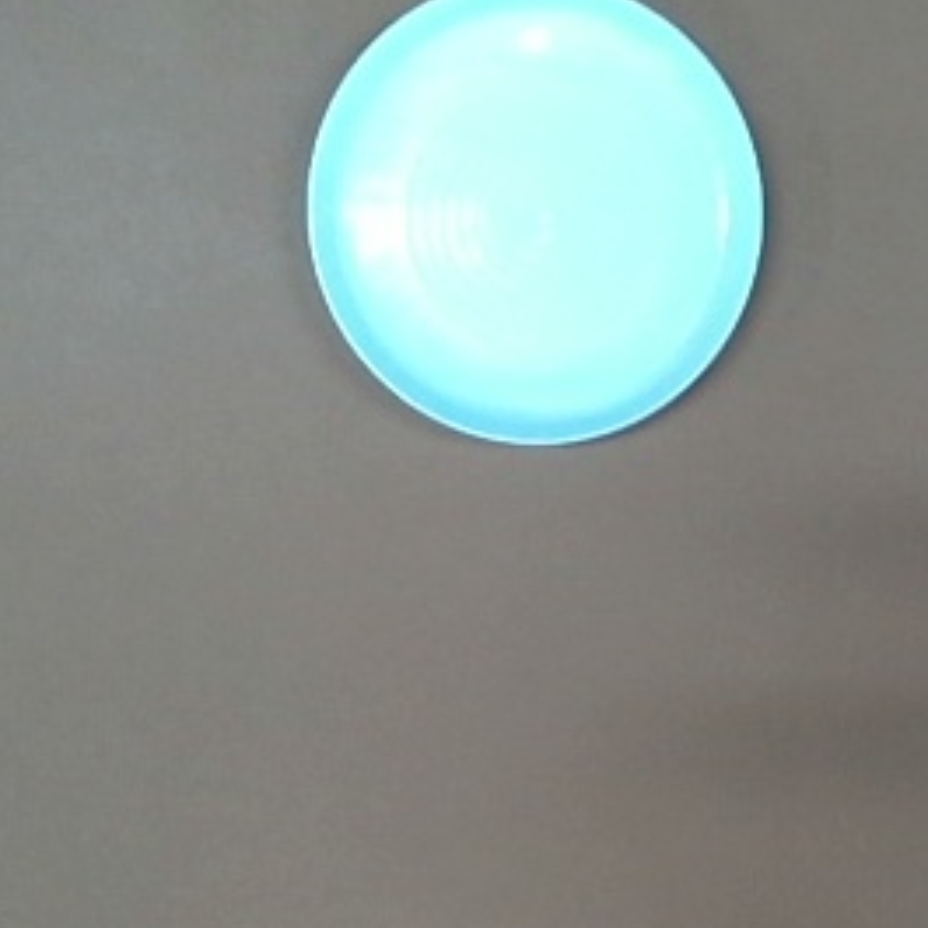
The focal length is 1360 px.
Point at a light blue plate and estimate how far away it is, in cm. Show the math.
Position in the image: (537, 218)
Endpoints: (309, 210), (761, 210)
Size in the image = 761 - 309 = 452 px
True size ~ 18.4 cm
Depth = focal length * true size / size in the image = 1360 * 18.4 / 452 = 55.4 cm
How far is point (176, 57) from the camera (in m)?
0.552
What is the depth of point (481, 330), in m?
0.572
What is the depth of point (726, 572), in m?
0.601
